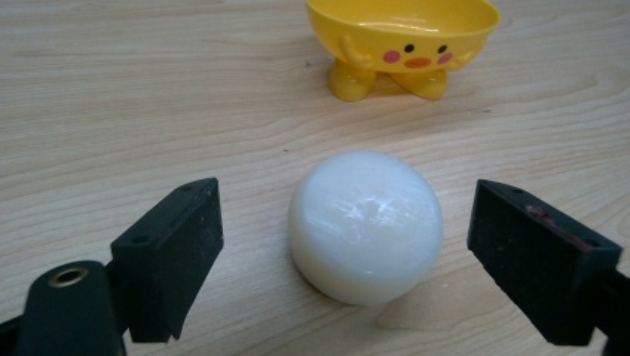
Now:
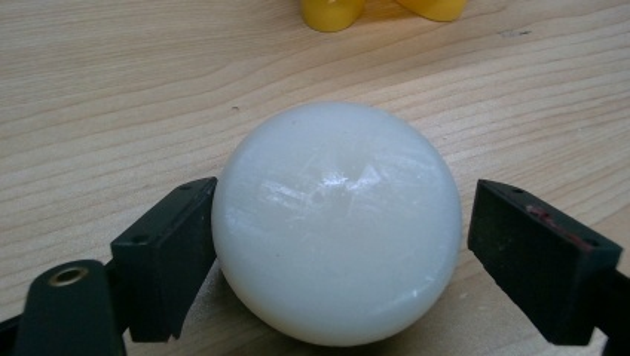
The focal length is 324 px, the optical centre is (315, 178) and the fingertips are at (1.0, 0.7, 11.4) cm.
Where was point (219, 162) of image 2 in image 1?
[276, 187]
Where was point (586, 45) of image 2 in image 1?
[528, 122]
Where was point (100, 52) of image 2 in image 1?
[186, 105]
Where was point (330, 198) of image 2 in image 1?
[366, 206]
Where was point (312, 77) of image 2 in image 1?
[339, 132]
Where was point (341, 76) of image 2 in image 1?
[359, 133]
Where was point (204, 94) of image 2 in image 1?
[263, 139]
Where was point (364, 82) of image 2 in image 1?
[375, 138]
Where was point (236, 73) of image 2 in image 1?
[285, 126]
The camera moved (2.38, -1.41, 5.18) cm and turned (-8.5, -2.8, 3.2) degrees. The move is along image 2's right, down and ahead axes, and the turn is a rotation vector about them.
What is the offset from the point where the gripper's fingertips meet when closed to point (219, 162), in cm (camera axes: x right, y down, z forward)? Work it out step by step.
In image 1: (276, 187)
Lens distortion: small
With the camera's turn undone = (276, 187) rotated by (8.5, 2.8, -3.2) degrees = (291, 141)
Disparity in x = 291 - 219 = 72 px
Pixels from centre = 291 - 315 = -24 px
Depth = (focal length × move right - pixels from centre × move ahead) / disparity = (324 × 2.38 - (-24) × 5.18) / 72 = (771.12 - (-124.32)) / 72 = 895.44 / 72 = 12.4 cm
Right of the camera = (x - centre x) × depth / focal length = (219 - 315) × 12.4 / 324 = -3.7 cm
Down from the camera = (y - centre y) × depth / focal length = (162 - 178) × 12.4 / 324 = -0.6 cm
From the fingertips = (right, down, depth) - fingertips = (-3.7, -0.6, 12.4) - (1.0, 0.7, 11.4) = (-4.7, -1.3, 1.0) cm
Between the fingers? maybe
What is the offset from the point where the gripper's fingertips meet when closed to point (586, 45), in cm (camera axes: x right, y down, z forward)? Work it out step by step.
In image 1: (528, 122)
Lens distortion: small
With the camera's turn undone = (528, 122) rotated by (8.5, 2.8, -3.2) degrees = (556, 54)
Disparity in x = 556 - 586 = -30 px
Pixels from centre = 556 - 315 = 241 px
Depth = (focal length × move right - pixels from centre × move ahead) / disparity = (324 × 2.38 - 241 × 5.18) / (-30) = (771.12 - 1248.38) / (-30) = -477.26 / (-30) = 15.9 cm
Right of the camera ≈ 13.4 cm
Down from the camera ≈ -6.7 cm
From the fingertips = (right, down, depth) - fingertips = (13.4, -6.7, 15.9) - (1.0, 0.7, 11.4) = (12.4, -7.4, 4.5) cm
Between the fingers? no
